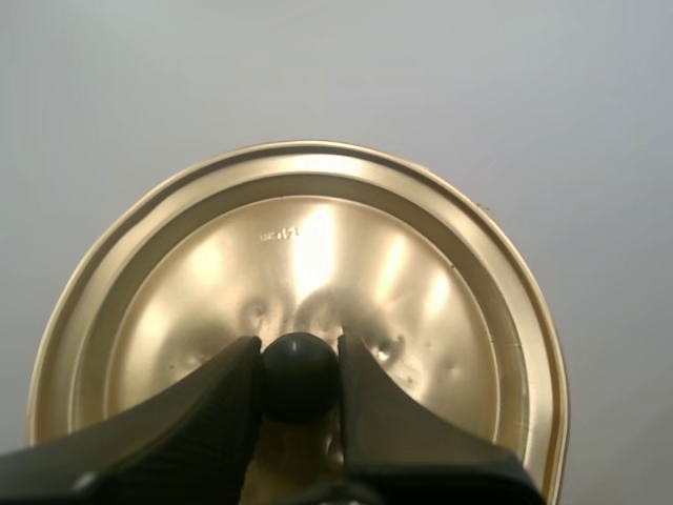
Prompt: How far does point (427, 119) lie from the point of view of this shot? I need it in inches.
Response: 14.1

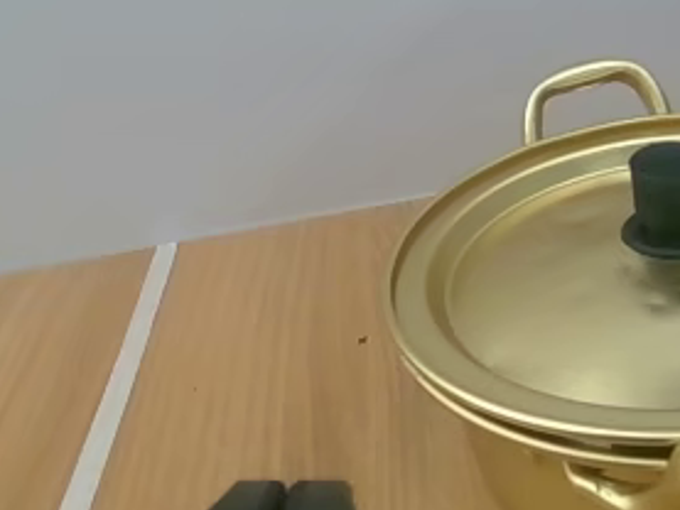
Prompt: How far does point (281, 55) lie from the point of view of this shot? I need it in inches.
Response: 17.9

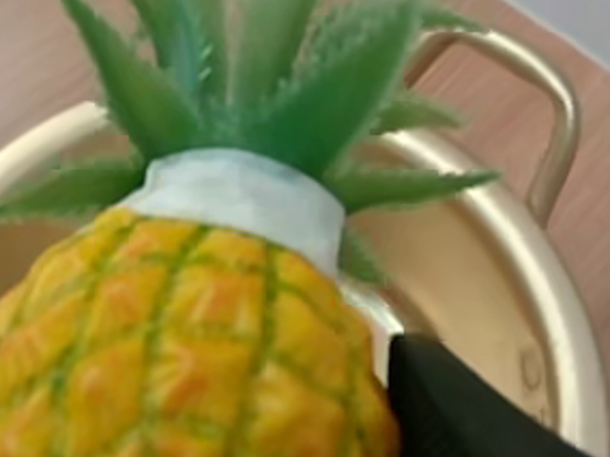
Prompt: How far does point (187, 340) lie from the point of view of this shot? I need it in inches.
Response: 3.4

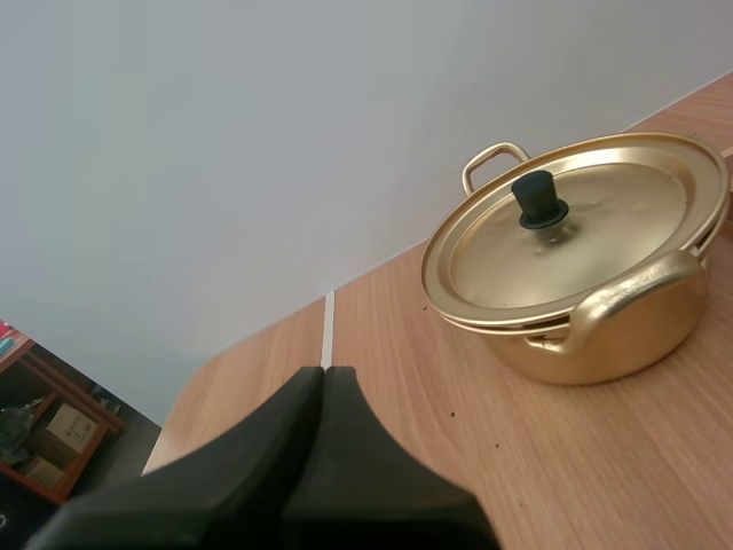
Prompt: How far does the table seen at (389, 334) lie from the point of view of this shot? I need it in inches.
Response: 15.4

